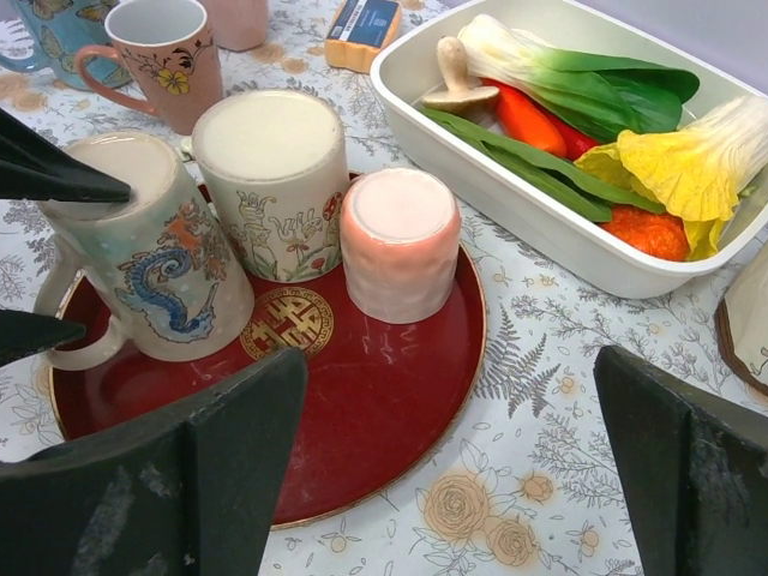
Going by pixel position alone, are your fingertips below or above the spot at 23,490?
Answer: above
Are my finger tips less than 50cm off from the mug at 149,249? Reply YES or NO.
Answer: YES
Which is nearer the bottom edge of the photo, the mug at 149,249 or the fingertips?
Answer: the fingertips
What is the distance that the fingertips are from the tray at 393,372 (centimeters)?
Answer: 24.0cm
